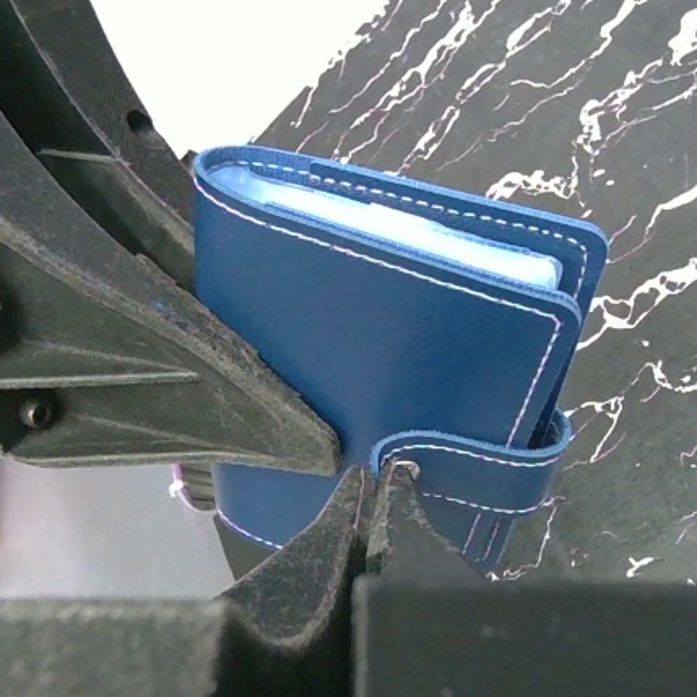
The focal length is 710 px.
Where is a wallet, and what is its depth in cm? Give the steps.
Location: (419, 345)
Opposite edges: (223, 320), (556, 400)
Apparent span = √((556 - 223)² + (400 - 320)²) = 342 px
Real span ≈ 6.8 cm
Depth = focal length × real span / apparent span = 710 × 6.8 / 342 = 14.1 cm
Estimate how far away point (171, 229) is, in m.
0.149
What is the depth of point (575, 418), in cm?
41.6
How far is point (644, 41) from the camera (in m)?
0.457
